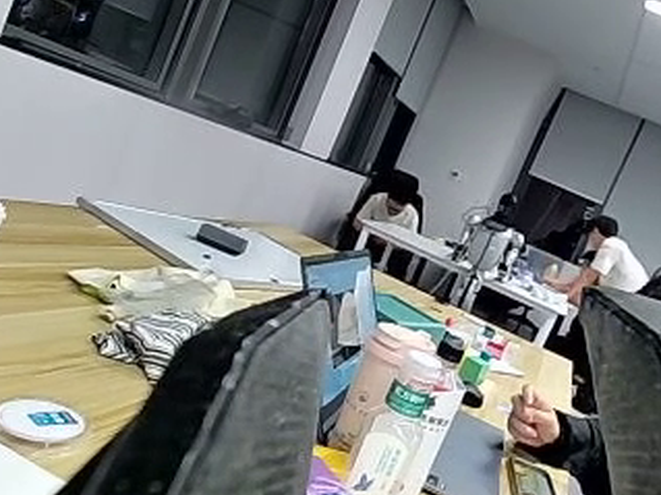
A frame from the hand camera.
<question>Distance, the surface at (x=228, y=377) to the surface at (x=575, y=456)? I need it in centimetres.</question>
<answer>approx 98.8 cm</answer>
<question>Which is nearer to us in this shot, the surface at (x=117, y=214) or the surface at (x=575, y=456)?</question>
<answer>The surface at (x=575, y=456), I think.</answer>
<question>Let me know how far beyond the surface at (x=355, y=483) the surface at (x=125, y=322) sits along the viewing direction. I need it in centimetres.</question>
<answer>The surface at (x=125, y=322) is 31.9 cm farther back.</answer>
